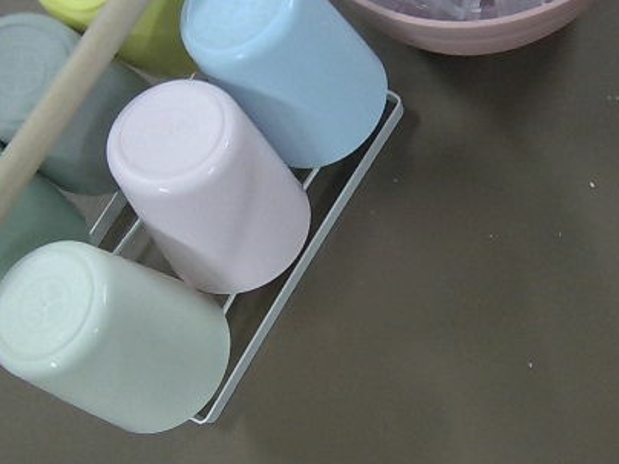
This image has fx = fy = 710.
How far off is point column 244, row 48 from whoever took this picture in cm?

about 29.6 cm

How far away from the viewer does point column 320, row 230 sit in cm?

about 43.1 cm

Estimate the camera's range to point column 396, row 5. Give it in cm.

about 40.3 cm

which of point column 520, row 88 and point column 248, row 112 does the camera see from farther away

point column 520, row 88

